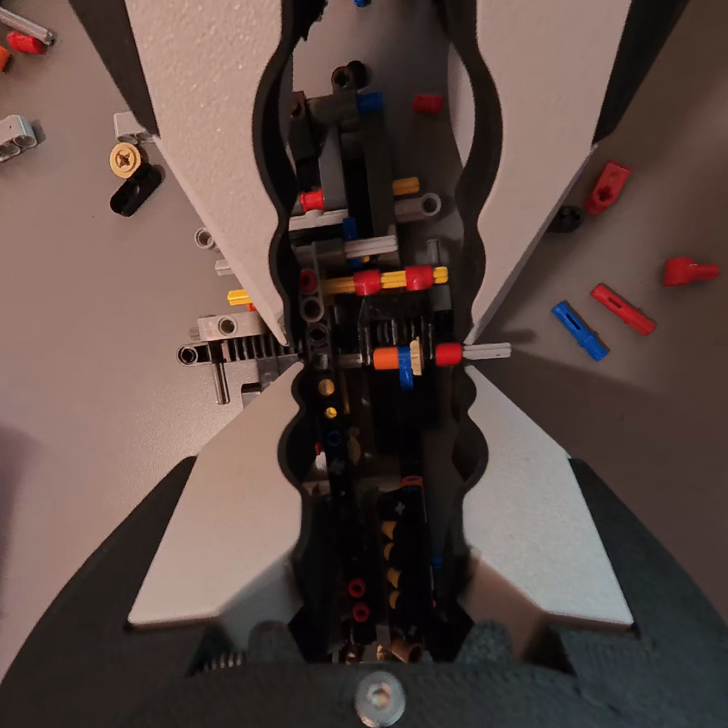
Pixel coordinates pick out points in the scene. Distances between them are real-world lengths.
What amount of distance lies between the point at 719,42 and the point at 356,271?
0.135m

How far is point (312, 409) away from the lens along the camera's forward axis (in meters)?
0.130

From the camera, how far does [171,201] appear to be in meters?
0.175

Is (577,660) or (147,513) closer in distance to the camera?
(577,660)

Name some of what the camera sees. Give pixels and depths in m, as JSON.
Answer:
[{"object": "blue pin", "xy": [579, 331], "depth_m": 0.141}, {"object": "tan disc", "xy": [126, 160], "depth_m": 0.176}, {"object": "red connector", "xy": [689, 271], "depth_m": 0.133}, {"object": "long Lego Technic assembly", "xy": [386, 279], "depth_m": 0.132}, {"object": "red pin", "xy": [622, 309], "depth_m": 0.138}]

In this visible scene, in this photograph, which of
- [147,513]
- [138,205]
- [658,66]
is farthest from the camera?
[138,205]

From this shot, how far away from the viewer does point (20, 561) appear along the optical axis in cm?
18.9

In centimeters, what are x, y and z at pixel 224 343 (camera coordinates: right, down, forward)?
(-4.8, -0.5, 14.9)

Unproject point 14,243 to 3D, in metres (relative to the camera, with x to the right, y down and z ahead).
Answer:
(-0.145, -0.048, 0.188)

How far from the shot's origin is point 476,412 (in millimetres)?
104

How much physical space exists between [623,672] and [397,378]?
0.102 m

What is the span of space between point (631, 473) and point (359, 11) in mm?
189

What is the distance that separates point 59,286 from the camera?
0.605 ft

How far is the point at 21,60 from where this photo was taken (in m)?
0.187

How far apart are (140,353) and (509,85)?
0.527 feet

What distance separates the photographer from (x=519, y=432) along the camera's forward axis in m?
0.096

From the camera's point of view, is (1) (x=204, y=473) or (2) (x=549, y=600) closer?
(2) (x=549, y=600)

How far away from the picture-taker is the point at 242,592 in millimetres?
62
